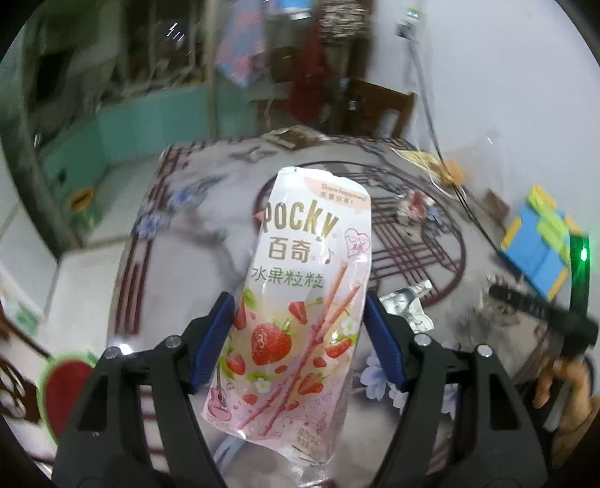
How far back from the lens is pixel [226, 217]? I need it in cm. 39.0 centimetres
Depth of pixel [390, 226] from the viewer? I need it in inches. 16.1 inches
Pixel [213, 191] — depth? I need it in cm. 44.4 centimetres
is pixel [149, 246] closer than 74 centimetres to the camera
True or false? True
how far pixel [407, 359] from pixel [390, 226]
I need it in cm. 37.3 centimetres
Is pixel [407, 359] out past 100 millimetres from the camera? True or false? False
